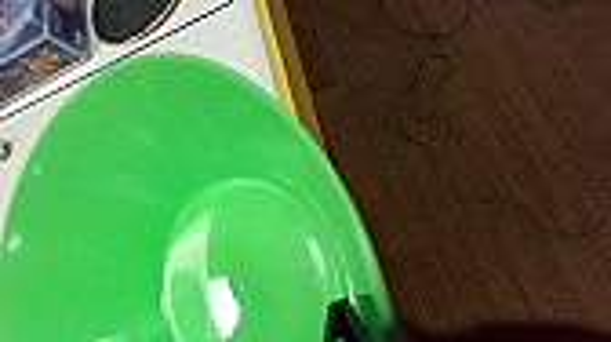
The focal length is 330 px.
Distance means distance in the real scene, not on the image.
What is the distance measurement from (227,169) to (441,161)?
946 mm

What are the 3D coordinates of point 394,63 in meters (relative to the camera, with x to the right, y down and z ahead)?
(0.304, -0.364, 1.113)

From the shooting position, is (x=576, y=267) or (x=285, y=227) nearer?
(x=285, y=227)

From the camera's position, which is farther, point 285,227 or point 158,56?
point 285,227

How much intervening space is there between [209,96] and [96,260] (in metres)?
0.12

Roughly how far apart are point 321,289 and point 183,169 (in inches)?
3.93

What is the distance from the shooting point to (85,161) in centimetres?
16.7

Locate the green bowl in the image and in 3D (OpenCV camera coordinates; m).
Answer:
(183,220), at (-0.074, 0.030, 0.201)

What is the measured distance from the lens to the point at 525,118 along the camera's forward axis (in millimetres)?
954

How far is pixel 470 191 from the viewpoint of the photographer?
967 millimetres

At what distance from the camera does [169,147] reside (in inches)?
6.87

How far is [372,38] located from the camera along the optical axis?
115.5 cm

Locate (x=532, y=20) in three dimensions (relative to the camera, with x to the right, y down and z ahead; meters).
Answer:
(0.691, -0.458, 0.994)

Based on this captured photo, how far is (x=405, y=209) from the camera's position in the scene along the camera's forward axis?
40.04 inches

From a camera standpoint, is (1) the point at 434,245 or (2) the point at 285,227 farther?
(1) the point at 434,245

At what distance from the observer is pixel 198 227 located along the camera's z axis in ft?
0.65

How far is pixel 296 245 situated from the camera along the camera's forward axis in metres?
0.17

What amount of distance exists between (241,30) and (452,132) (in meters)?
0.82
